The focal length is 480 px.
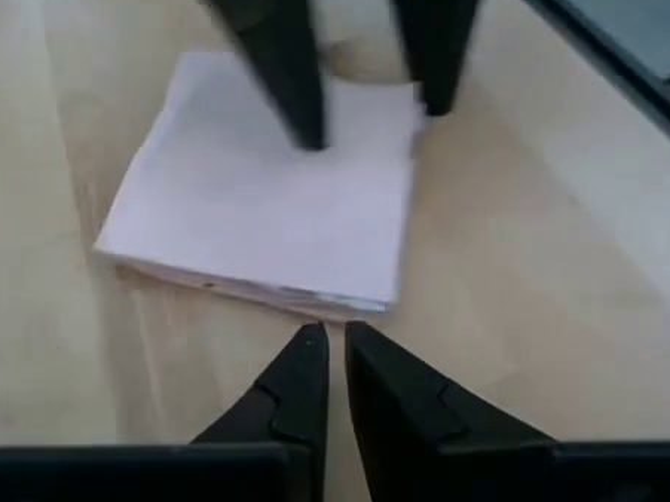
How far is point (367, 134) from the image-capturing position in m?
0.148

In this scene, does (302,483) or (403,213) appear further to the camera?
(403,213)

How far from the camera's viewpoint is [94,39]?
0.546 ft

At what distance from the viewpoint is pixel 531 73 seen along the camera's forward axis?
0.172 metres

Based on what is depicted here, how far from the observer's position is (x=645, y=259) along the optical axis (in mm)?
135

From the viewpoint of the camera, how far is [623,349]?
121 mm

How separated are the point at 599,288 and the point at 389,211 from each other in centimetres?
5.6

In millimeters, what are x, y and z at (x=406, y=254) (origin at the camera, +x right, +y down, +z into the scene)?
(18, 1, 130)

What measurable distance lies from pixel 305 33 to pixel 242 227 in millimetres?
50

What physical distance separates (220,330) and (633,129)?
14.2 centimetres

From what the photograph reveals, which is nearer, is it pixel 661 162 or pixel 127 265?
pixel 127 265

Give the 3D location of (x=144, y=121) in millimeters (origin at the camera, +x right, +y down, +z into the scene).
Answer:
(-60, -41, 147)

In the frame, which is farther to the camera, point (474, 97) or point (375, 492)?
point (474, 97)

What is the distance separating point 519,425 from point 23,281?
11.7cm

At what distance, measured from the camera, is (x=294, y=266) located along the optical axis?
120 millimetres

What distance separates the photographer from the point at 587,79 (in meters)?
0.172

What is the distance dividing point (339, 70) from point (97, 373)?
12.2cm

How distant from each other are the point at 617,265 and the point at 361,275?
69 mm

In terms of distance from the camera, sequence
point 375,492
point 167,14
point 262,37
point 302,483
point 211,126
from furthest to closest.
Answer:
point 167,14 > point 211,126 > point 262,37 > point 375,492 > point 302,483

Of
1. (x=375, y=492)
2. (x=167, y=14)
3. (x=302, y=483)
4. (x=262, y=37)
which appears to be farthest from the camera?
(x=167, y=14)

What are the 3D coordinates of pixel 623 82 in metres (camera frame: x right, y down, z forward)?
(0.097, -0.057, 0.173)

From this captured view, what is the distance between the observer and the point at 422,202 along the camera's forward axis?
13.9 centimetres

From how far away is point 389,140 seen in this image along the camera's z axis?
0.483ft
